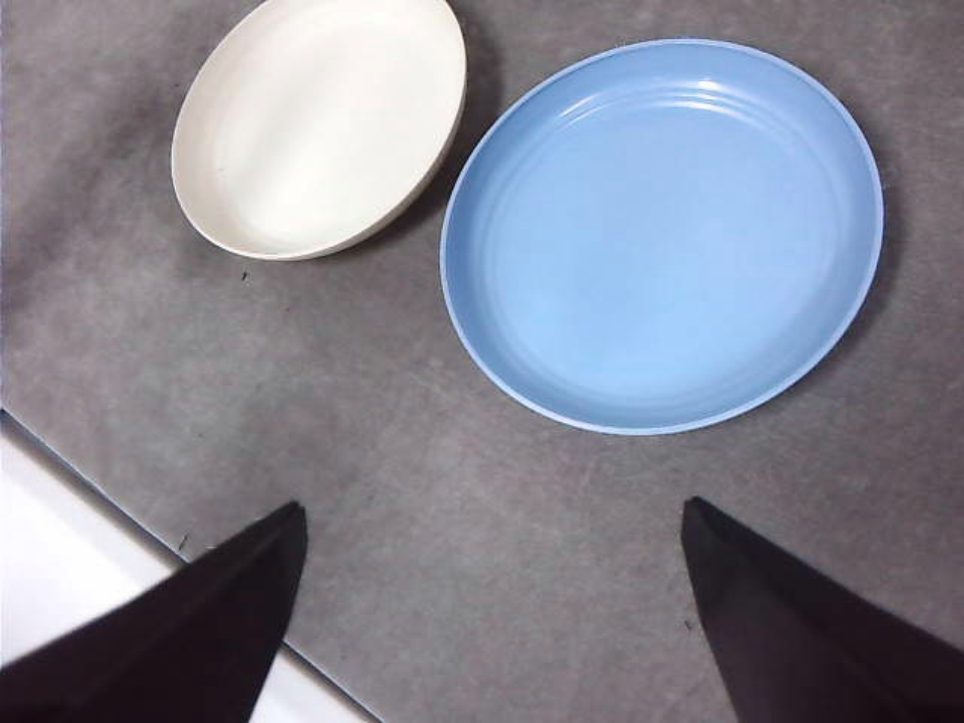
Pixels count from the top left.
Should the camera swing left or right to bring the white plate at <318, 122> toward the centre of the view?
left
Which side of the white plate at <318, 122> do I nudge, left or right, so it ends up closer to the middle of the image?
left
